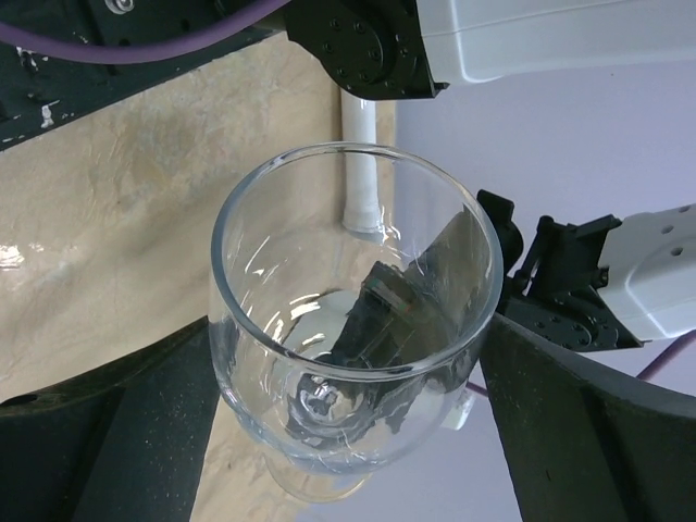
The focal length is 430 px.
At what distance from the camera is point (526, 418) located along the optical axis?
10.1cm

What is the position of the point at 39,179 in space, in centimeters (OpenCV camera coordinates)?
(-16.0, -4.4, 21.3)

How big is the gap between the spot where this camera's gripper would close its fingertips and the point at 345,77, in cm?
14.1

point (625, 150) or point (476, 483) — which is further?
point (476, 483)

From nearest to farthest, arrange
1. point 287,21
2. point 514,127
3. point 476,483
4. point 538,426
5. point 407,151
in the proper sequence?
point 538,426
point 287,21
point 514,127
point 407,151
point 476,483

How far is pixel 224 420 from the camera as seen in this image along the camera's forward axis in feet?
1.390

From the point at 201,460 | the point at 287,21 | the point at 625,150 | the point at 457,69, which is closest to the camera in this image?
the point at 201,460

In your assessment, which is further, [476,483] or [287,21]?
[476,483]

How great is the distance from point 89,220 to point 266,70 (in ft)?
0.550

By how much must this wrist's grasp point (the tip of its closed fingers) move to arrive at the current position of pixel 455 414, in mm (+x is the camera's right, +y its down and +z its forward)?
(105, 136, 298)

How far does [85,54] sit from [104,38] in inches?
0.84

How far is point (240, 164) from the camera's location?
329 mm

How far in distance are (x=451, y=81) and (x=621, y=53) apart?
0.069 metres

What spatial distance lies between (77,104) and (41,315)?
0.116m

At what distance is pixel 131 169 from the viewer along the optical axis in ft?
0.830

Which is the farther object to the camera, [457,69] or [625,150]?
[625,150]

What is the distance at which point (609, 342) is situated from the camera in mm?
265

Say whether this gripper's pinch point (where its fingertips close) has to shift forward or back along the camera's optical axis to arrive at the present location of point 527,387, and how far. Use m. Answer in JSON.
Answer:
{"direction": "back", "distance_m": 0.050}

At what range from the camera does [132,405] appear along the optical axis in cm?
8.7

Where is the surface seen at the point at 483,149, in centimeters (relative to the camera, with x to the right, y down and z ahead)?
(16.6, -15.5, 55.8)

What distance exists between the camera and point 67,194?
227 mm

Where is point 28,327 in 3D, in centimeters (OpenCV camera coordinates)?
(-18.0, 3.3, 23.2)

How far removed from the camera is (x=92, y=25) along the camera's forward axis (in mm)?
204

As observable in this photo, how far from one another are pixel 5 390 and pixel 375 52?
0.871ft

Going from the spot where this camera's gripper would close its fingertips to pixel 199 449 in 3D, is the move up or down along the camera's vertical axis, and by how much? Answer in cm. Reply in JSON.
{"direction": "down", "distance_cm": 3.4}

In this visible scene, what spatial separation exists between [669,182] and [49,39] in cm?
55.7

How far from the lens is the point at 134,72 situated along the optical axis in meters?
0.233
